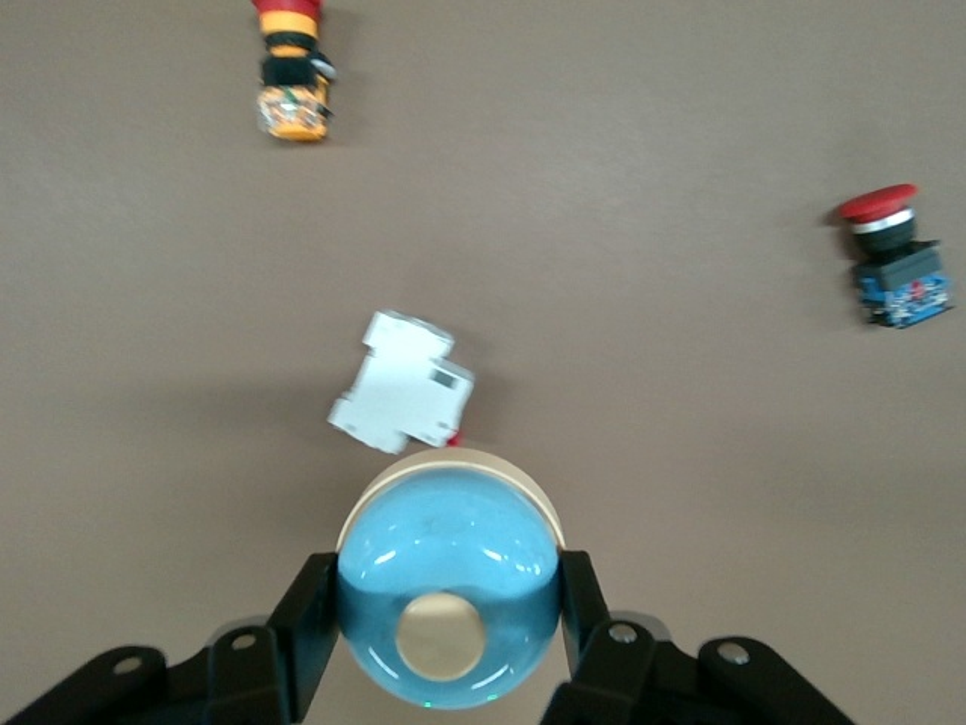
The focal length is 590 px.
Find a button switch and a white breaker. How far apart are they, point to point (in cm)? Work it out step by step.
Button switch: at (289, 76), depth ≈ 32.1 cm
White breaker: at (402, 385), depth ≈ 34.0 cm
Difference across the image ≈ 18.2 cm
Depth difference = 34.0 - 32.1 = 1.9 cm
Total distance = √(difference across the image² + depth difference²) = √(18.2² + 1.9²) = 18.3 cm
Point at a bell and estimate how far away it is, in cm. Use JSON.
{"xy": [449, 582], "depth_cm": 12.9}
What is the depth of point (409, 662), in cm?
12.7
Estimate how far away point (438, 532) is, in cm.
13.4
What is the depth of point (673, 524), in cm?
38.6
